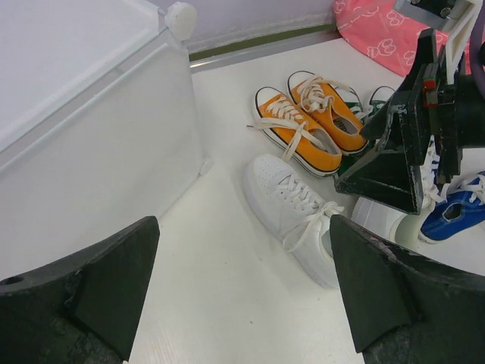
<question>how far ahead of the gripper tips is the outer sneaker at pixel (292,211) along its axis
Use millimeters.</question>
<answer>Around 191 mm forward.</answer>
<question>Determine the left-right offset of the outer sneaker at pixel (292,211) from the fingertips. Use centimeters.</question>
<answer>7.8 cm right, roughly.</answer>
